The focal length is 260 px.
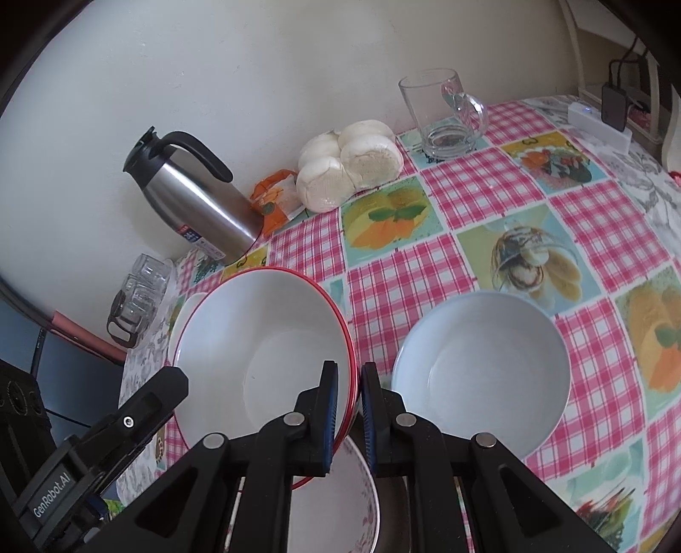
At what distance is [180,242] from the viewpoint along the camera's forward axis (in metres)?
0.583

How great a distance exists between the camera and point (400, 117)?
0.381 metres

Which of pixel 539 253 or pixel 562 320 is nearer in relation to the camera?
pixel 562 320

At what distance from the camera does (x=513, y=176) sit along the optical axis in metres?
0.235

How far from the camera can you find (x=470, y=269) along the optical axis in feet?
0.726

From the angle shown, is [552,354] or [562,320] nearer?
[552,354]

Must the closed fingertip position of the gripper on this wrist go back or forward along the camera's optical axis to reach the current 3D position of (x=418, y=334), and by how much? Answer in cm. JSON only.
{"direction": "forward", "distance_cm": 3.8}

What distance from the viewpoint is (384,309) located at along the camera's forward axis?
24.8 cm

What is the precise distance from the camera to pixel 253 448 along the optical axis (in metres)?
0.062

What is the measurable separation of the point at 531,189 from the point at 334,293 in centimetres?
25.7

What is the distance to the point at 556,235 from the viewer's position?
0.610 ft

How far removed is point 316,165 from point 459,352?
0.275 meters

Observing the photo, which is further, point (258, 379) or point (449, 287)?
point (449, 287)

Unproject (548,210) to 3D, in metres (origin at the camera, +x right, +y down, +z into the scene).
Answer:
(0.211, -0.093, 0.199)

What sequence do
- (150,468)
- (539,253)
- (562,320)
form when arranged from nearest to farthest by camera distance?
1. (562,320)
2. (539,253)
3. (150,468)

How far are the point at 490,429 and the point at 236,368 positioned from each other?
0.569 feet

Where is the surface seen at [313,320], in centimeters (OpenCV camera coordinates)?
(-1.9, 1.2, 15.0)

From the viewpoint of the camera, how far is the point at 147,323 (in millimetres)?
518

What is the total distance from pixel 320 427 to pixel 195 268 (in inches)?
21.96

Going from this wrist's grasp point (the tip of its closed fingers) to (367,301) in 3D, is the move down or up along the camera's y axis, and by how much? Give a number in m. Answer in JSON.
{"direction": "up", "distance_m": 0.035}

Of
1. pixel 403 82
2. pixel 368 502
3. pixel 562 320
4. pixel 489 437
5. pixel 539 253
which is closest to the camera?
pixel 489 437

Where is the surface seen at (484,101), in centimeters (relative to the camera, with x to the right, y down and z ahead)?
(25.2, -36.1, 32.0)

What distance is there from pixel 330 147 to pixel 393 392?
1.122ft

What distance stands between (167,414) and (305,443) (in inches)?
3.00

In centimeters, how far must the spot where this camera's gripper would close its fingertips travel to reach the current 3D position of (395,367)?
4.5

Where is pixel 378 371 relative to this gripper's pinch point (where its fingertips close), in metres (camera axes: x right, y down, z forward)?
(0.028, 0.026, 0.094)

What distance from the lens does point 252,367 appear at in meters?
0.163
